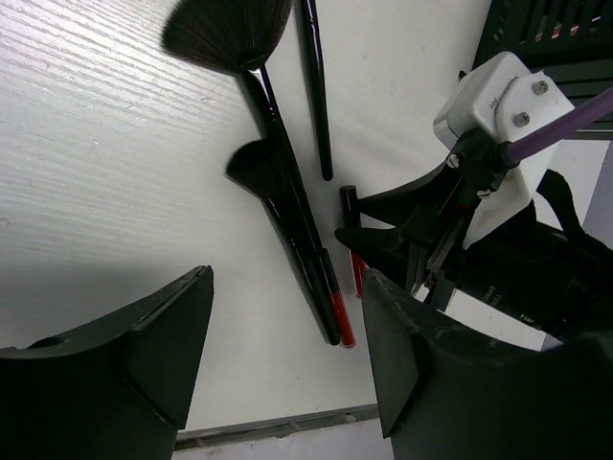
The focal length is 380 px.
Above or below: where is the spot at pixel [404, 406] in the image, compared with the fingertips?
Below.

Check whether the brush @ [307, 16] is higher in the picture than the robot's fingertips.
Yes.

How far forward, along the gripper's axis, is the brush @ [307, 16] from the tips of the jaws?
Approximately 18.1 cm.

